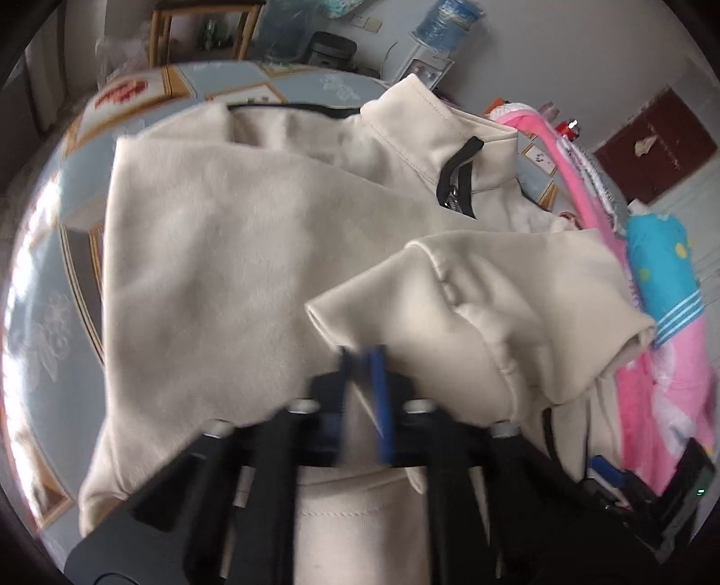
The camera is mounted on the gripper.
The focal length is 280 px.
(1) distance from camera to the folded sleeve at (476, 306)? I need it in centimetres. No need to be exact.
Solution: 15
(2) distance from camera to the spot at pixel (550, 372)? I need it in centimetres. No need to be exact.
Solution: 17
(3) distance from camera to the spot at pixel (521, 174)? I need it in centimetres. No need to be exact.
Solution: 35
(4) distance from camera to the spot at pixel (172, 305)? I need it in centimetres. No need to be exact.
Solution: 10
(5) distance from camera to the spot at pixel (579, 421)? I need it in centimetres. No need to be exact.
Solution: 17
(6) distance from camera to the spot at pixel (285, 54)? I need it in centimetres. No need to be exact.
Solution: 102
